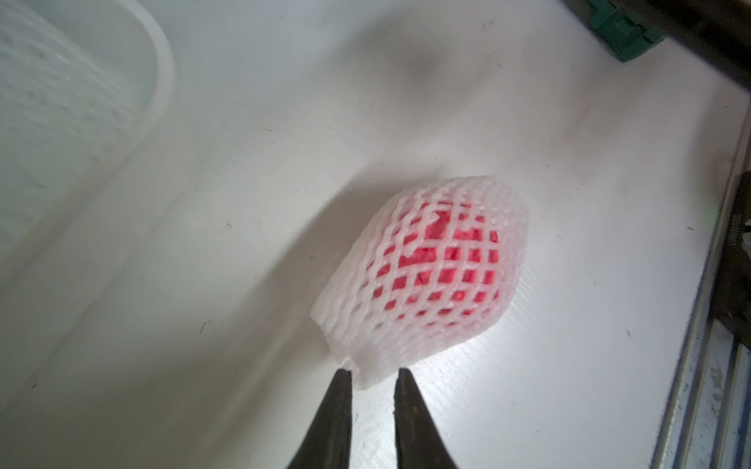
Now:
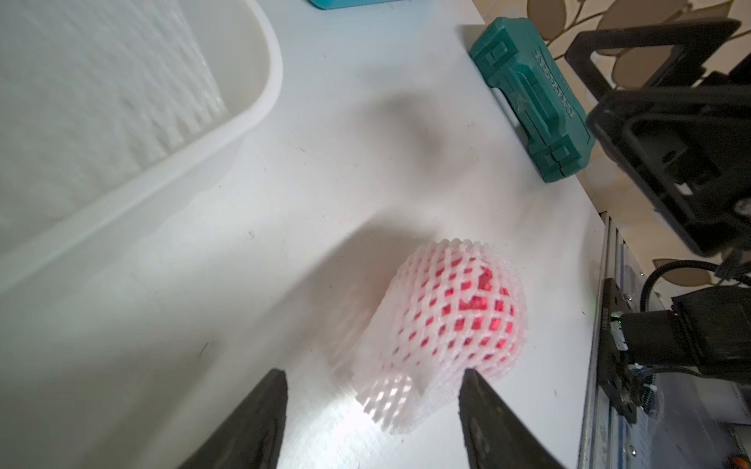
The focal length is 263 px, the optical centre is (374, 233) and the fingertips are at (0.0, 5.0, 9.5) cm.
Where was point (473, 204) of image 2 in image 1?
[495, 126]
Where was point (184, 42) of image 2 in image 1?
[66, 58]
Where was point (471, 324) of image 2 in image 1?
[415, 280]
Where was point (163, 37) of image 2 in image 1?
[41, 59]
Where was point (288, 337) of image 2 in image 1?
[276, 309]
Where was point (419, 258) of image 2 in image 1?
[378, 216]
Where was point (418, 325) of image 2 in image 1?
[352, 291]
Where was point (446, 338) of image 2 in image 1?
[384, 300]
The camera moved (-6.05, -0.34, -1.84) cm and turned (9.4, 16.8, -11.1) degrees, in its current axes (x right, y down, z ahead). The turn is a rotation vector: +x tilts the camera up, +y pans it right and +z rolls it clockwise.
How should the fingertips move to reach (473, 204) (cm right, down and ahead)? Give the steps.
Same point in image 1: (495, 126)
Lens distortion: small
Corrected for the turn = (495, 126) rotated by (-9.4, -16.8, 11.1) degrees = (419, 195)
Parallax in x = 419 - 473 = -54 px
Pixels from centre = 419 - 374 = 45 px
Depth = (focal length × move right - pixels from centre × move ahead) / parallax = (263 × (-6.05) - 45 × (-1.84)) / (-54) = (-1591.15 - (-82.8)) / (-54) = -1508.35 / (-54) = 27.9 cm
Right of the camera ≈ 10.6 cm
Down from the camera ≈ -2.9 cm
From the fingertips = (right, down, depth) - fingertips = (10.6, -2.9, 27.9) - (0.0, 5.0, 9.5) = (10.6, -7.9, 18.4) cm
Between the fingers? no
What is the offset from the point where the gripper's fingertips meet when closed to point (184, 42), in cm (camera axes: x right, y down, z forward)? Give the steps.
Same point in image 1: (66, 58)
Lens distortion: small
Corrected for the turn = (66, 58) rotated by (-9.4, -16.8, 11.1) degrees = (-77, -33)
Parallax in x = -77 - 184 = -261 px
Pixels from centre = -77 - 374 = -451 px
Depth = (focal length × move right - pixels from centre × move ahead) / parallax = (263 × (-6.05) - (-451) × (-1.84)) / (-261) = (-1591.15 - 829.84) / (-261) = -2420.99 / (-261) = 9.3 cm
Right of the camera ≈ -6.7 cm
Down from the camera ≈ -6.3 cm
From the fingertips = (right, down, depth) - fingertips = (-6.7, -6.3, 9.3) - (0.0, 5.0, 9.5) = (-6.7, -11.3, -0.2) cm
Between the fingers? no
